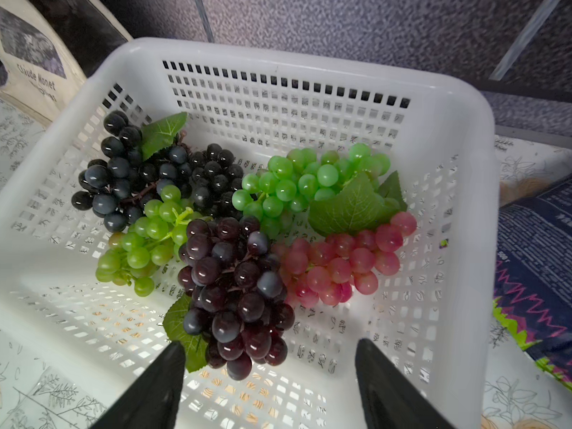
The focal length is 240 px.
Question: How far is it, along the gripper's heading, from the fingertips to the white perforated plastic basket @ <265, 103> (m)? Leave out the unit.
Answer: 0.214

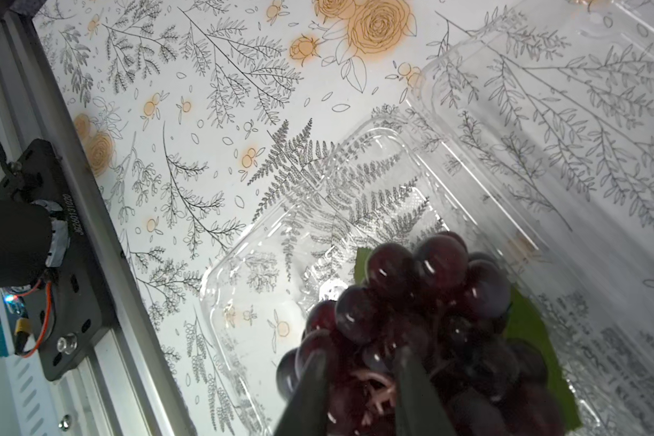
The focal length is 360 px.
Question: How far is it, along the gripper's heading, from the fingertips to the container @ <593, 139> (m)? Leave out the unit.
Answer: 0.101

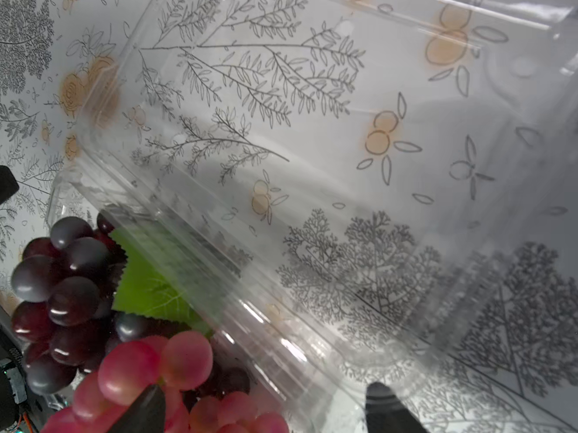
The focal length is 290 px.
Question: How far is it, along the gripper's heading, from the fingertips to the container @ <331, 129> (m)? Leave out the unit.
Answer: 0.072

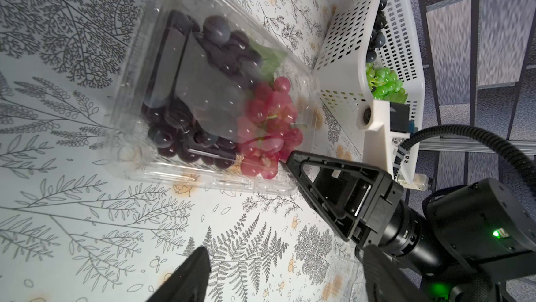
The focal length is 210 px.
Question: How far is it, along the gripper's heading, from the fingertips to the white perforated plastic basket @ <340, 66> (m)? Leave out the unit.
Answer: 0.220

